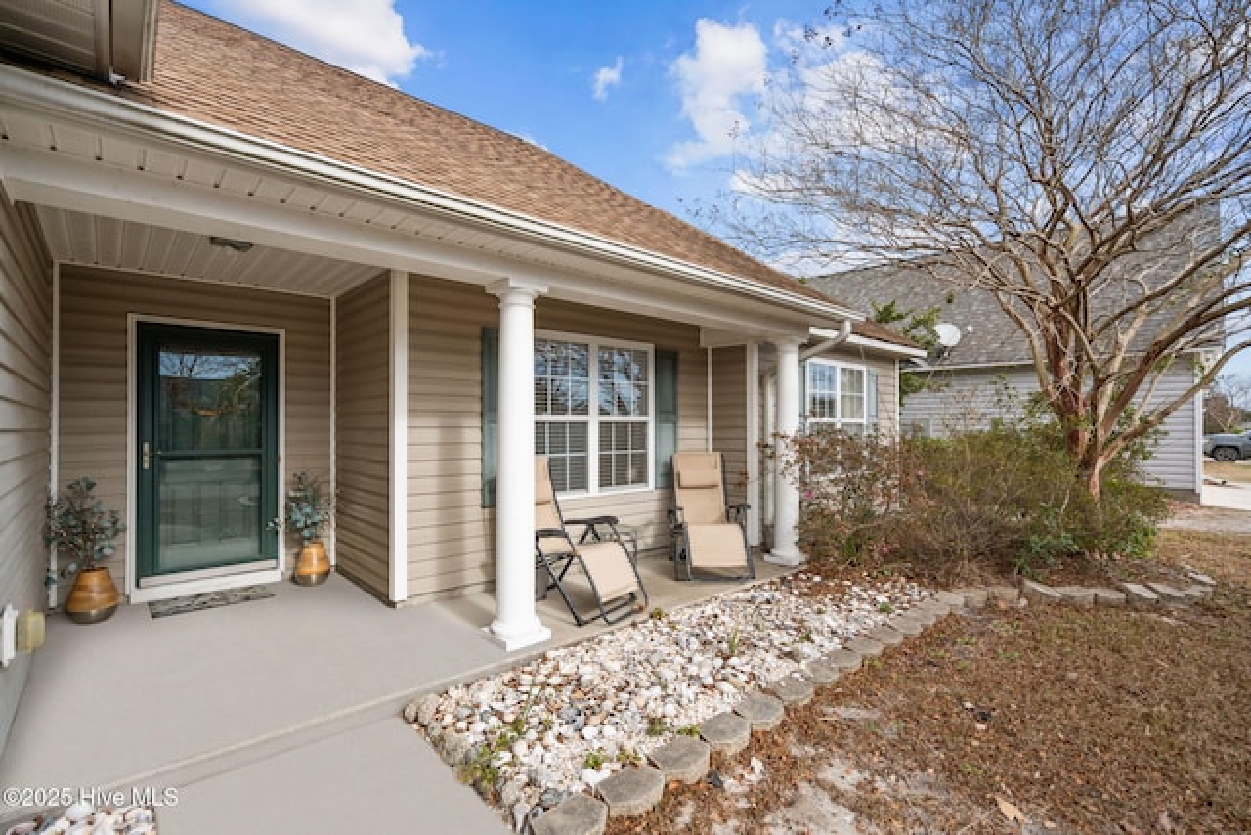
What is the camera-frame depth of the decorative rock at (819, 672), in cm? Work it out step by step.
Opposite edges: (808, 663), (832, 684)
Actual span parallel to the image plane ~ 17.5 cm
Span in pixels = sqrt((832 - 808)**2 + (684 - 663)**2) = 32 px
Focal length ~ 580 px
Depth = focal length * actual span / span in pixels = 580 * 17.5 / 32 = 317.2 cm
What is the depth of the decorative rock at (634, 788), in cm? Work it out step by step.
Opposite edges: (595, 790), (663, 790)
Actual span parallel to the image plane ~ 25.1 cm
Span in pixels = 663 - 595 = 68 px
Depth = focal length * actual span / span in pixels = 580 * 25.1 / 68 = 214.1 cm
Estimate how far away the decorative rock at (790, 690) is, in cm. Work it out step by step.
Opposite edges: (766, 690), (815, 690)
Actual span parallel to the image plane ~ 24.7 cm
Span in pixels = 815 - 766 = 49 px
Depth = focal length * actual span / span in pixels = 580 * 24.7 / 49 = 292.4 cm
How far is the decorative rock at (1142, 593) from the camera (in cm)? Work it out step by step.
Opposite edges: (1122, 591), (1160, 597)
Actual span parallel to the image plane ~ 30.1 cm
Span in pixels = sqrt((1160 - 1122)**2 + (597 - 591)**2) = 38 px
Depth = focal length * actual span / span in pixels = 580 * 30.1 / 38 = 459.4 cm
